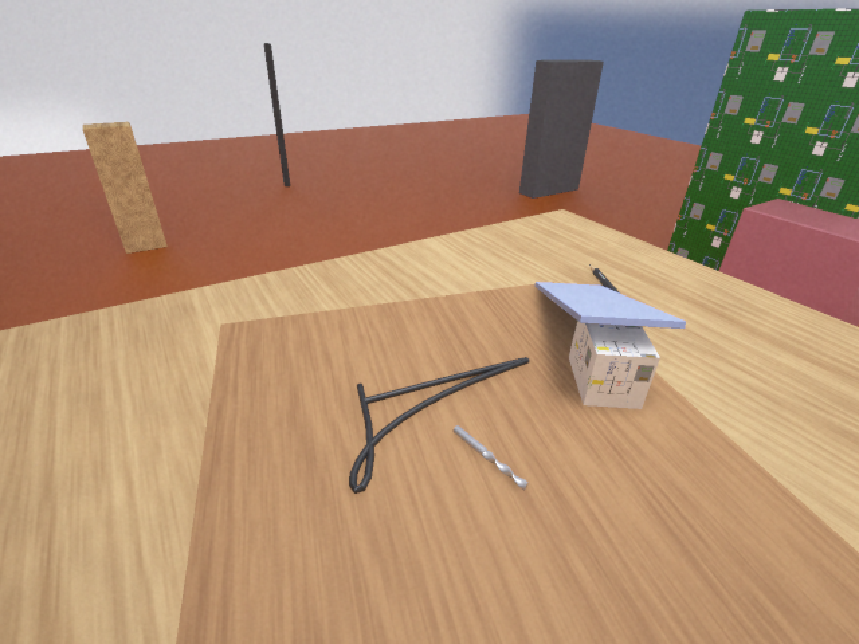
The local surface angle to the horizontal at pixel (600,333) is 0°.
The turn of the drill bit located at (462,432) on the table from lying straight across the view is 49°.
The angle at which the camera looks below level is 32°.
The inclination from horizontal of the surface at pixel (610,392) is 90°.
